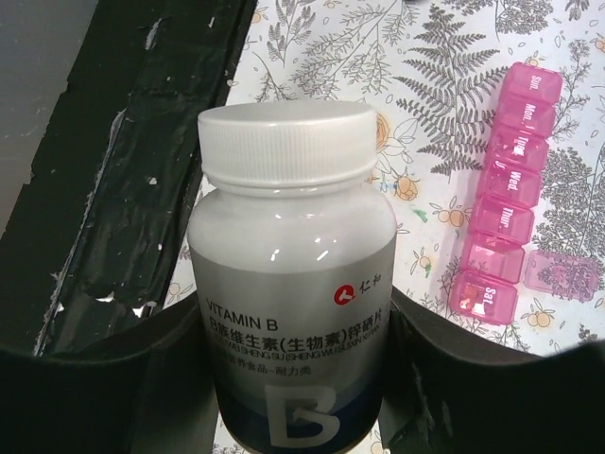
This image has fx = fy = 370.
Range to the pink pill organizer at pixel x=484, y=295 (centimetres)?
The pink pill organizer at pixel x=484, y=295 sits about 24.6 centimetres away.
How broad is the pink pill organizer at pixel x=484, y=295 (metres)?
Best guess: 0.041 metres.
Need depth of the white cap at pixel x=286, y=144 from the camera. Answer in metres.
0.067 metres or so.
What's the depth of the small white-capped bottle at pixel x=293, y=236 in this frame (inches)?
The camera is 2.8 inches from the small white-capped bottle at pixel x=293, y=236.
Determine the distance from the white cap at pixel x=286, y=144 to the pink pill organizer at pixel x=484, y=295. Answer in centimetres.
About 22.5 centimetres apart.
